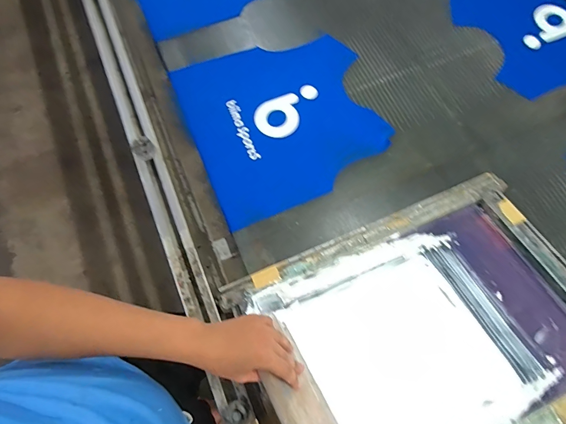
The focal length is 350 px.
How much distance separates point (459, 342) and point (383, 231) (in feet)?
0.722

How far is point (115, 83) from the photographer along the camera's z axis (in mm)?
771

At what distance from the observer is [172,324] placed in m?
0.420

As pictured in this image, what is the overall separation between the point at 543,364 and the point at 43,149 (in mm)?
2007

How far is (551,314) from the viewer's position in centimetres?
56.6

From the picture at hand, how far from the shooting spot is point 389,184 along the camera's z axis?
0.701 meters

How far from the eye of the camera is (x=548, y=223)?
0.682 meters

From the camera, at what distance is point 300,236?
665 millimetres

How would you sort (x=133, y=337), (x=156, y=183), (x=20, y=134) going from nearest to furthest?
1. (x=133, y=337)
2. (x=156, y=183)
3. (x=20, y=134)

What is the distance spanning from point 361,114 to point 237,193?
324mm

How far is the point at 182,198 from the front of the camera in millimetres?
683

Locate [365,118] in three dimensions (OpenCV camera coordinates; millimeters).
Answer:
(179, -205, 753)

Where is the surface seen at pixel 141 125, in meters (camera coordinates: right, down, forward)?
(-0.287, -0.176, 0.699)

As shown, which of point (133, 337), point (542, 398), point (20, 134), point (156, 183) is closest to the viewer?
point (133, 337)

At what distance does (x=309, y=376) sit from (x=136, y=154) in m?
0.513

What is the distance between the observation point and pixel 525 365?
53.5cm

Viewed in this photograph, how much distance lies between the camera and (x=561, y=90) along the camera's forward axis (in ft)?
2.609

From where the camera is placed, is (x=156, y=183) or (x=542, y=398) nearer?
(x=542, y=398)

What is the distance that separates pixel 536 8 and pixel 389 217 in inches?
27.84

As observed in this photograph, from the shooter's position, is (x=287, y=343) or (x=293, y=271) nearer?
(x=287, y=343)

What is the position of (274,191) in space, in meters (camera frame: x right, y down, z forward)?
(-0.017, -0.041, 0.697)

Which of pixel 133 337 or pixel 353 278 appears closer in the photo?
pixel 133 337

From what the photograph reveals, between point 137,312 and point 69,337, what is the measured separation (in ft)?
0.229
